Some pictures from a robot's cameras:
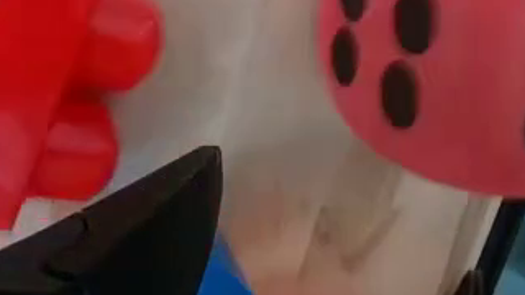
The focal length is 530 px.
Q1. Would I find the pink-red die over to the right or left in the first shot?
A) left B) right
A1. B

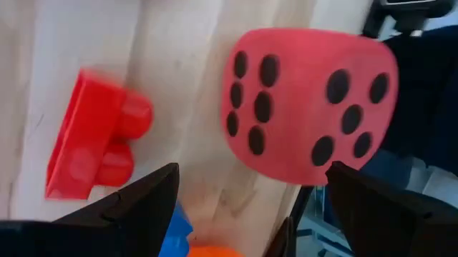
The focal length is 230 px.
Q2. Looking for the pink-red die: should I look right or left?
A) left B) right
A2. B

